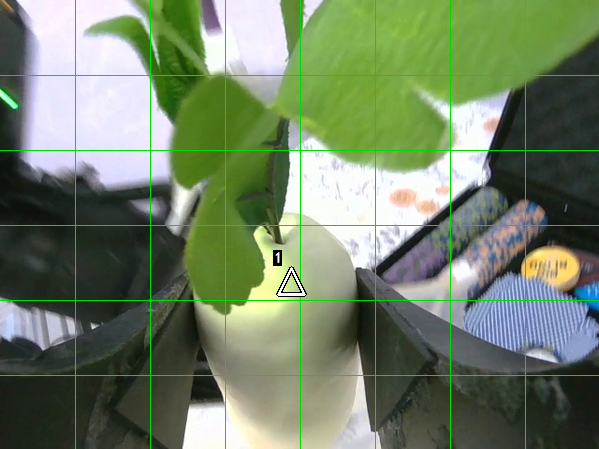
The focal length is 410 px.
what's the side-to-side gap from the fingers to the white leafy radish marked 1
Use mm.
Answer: Right by 4 millimetres
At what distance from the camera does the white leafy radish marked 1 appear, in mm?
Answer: Approx. 110 millimetres
